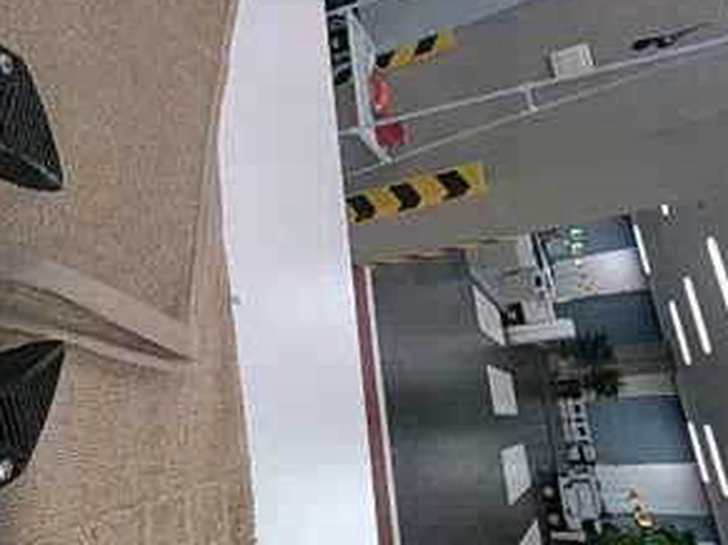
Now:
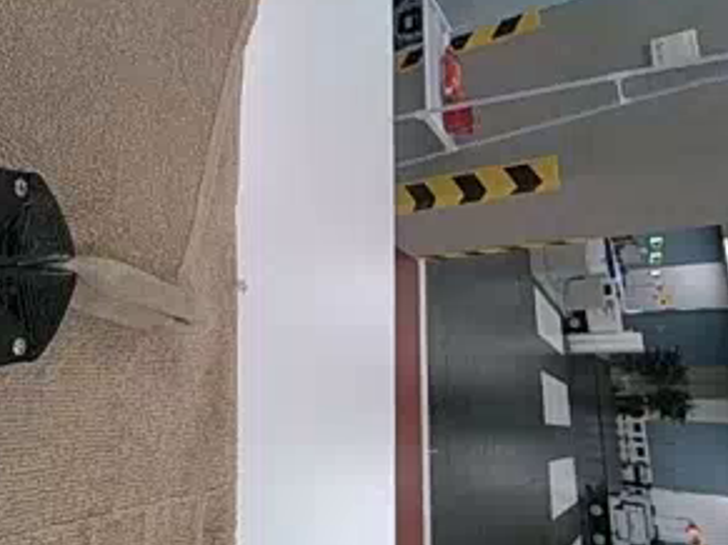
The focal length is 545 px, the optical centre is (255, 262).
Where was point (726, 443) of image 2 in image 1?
[655, 415]
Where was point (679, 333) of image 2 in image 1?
[604, 317]
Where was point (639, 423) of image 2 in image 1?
[578, 404]
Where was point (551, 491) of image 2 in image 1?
[506, 478]
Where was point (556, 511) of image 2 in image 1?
[512, 496]
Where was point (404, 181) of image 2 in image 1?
[347, 194]
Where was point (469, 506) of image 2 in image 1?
[432, 503]
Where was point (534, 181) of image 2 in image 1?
[462, 186]
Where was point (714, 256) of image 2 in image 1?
[627, 242]
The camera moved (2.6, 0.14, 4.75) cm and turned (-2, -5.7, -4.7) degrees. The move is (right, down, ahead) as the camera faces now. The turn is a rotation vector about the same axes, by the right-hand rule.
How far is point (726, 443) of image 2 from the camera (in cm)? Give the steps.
Match in image 1: (655, 415)
Lens distortion: small
With the camera's turn undone = (655, 415) rotated by (2, 5.7, 4.7) degrees = (726, 443)
Disparity in x = 726 - 726 = 0 px, too small to triangulate
Estimated depth ~ 1037.7 cm
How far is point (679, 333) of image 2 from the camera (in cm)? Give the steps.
Match in image 1: (604, 317)
Lens distortion: small
With the camera's turn undone = (604, 317) rotated by (2, 5.7, 4.7) degrees = (679, 334)
Disparity in y = 334 - 333 = 1 px, too small to triangulate
Estimated depth ~ 1100.8 cm
